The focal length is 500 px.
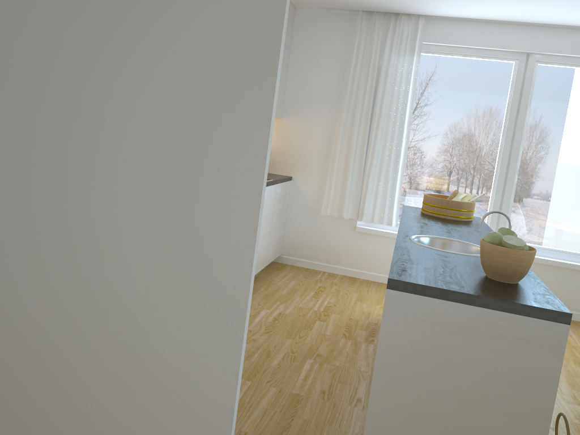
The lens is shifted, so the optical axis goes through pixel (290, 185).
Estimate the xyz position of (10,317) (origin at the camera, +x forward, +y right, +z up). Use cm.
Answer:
(109, -61, -29)

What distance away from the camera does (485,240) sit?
6.52 ft

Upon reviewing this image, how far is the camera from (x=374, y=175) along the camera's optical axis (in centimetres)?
505

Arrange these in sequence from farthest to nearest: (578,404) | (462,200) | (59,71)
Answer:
(462,200), (578,404), (59,71)

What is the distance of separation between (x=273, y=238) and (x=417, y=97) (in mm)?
2035

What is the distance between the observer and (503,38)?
15.7ft

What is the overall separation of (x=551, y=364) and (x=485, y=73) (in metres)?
3.82

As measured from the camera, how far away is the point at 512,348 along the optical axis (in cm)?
169

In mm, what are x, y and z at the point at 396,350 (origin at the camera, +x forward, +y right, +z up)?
(1789, 381, -589)

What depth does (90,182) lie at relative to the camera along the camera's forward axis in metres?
1.02

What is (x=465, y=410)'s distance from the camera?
1.75 m

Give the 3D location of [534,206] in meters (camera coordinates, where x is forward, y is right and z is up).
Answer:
(4.90, 2.39, -0.20)

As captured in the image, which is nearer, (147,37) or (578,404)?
(147,37)

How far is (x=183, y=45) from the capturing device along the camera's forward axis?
95 centimetres

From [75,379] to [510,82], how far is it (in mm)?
4822

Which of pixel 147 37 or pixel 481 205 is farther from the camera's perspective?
pixel 481 205

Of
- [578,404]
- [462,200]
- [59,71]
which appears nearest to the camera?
[59,71]

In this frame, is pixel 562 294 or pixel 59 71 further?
pixel 562 294

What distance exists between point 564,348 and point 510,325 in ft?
0.58

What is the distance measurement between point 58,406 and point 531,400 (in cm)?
147

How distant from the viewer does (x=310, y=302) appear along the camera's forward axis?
4.30 meters

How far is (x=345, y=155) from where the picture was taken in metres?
5.15

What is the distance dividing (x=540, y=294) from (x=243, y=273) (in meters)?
1.35
